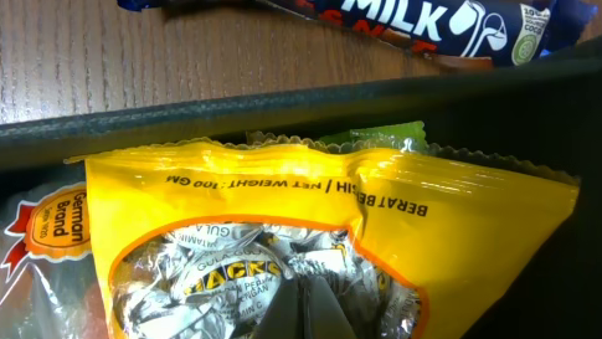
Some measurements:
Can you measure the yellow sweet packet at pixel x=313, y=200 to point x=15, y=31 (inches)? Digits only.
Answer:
4.5
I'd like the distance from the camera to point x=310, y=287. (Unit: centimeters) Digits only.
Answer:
8.6
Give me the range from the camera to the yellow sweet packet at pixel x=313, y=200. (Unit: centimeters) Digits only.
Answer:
8.6
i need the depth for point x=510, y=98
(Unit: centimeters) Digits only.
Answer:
8.8
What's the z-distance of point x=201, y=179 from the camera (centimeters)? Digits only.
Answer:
8.8
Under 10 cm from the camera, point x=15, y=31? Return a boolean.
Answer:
False
